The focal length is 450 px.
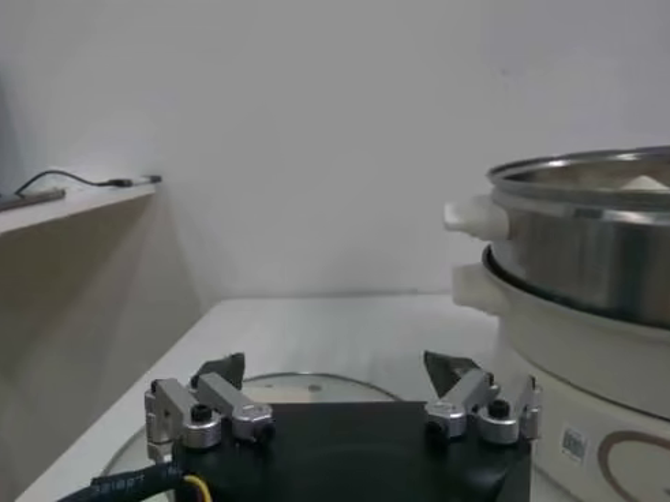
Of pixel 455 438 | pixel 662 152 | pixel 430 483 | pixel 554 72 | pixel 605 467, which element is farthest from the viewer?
pixel 554 72

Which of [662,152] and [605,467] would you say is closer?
[605,467]

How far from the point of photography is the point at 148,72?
27.40 inches

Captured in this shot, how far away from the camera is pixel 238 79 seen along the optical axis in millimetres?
680

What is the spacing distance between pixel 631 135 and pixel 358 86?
381 mm

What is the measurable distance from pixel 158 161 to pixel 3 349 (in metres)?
0.529

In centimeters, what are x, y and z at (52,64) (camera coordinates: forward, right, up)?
(71.4, -46.7, 30.8)

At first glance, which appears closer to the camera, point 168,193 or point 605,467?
point 605,467

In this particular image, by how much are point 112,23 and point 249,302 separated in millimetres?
491

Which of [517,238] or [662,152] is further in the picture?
[662,152]

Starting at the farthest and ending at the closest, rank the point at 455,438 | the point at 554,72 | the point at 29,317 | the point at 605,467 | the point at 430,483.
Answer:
the point at 29,317 > the point at 554,72 > the point at 605,467 > the point at 455,438 > the point at 430,483

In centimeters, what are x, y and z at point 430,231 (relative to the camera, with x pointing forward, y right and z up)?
(69.8, 14.6, 3.0)

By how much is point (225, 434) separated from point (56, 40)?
0.796m

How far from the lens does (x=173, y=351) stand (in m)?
0.588

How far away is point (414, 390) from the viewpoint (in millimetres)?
462

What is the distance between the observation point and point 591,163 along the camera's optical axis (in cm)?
44.8

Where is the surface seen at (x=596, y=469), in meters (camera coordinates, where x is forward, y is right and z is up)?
(0.286, 0.164, -0.137)

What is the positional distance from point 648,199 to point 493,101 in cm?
45.3

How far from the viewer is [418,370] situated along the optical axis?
500 millimetres

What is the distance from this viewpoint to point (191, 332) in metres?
0.643

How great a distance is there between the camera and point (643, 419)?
264mm

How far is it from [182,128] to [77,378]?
54.1 centimetres

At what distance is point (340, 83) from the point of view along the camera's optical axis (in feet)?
2.170
